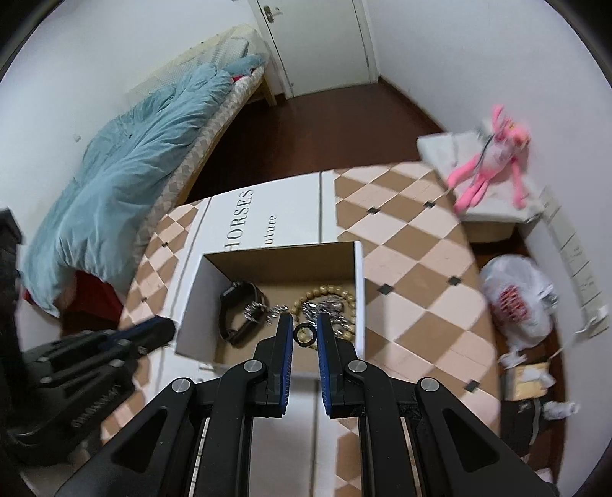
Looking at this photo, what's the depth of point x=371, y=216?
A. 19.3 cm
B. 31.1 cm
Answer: B
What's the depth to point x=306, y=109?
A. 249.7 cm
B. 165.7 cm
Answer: B
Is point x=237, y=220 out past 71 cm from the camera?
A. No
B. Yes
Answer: A
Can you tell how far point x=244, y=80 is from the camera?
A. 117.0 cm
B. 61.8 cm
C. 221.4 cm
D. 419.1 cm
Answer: A
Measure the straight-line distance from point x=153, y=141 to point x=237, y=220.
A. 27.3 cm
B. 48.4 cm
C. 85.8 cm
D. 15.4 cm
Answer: B
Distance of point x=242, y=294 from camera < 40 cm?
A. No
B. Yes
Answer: B
